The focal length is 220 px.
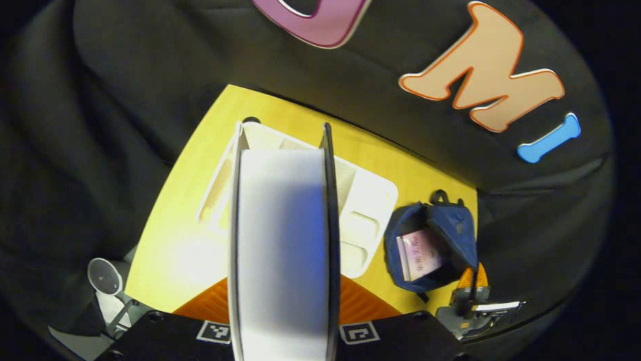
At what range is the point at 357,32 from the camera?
30.1 cm

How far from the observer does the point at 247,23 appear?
12.48 inches

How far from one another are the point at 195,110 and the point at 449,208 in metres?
0.938

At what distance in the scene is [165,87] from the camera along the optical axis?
0.439 meters

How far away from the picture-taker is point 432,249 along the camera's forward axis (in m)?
0.609

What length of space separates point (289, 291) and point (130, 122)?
722mm

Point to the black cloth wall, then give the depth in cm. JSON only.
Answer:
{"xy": [137, 52], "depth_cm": 27.5}

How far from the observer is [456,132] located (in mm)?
485

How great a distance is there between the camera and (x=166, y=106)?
0.506m

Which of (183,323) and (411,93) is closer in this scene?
(183,323)

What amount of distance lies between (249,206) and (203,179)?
523 millimetres

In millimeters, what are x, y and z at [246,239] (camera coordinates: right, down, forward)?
(-29, 27, 80)

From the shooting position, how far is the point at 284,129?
0.649m

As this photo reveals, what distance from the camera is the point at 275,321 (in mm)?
69

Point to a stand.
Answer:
(104, 277)

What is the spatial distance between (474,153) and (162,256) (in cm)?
94.8

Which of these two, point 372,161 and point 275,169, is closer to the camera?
point 275,169

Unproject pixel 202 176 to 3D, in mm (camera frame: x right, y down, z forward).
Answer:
(-315, -12, 526)

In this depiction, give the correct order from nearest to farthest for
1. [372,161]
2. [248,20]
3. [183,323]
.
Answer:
[183,323] < [248,20] < [372,161]
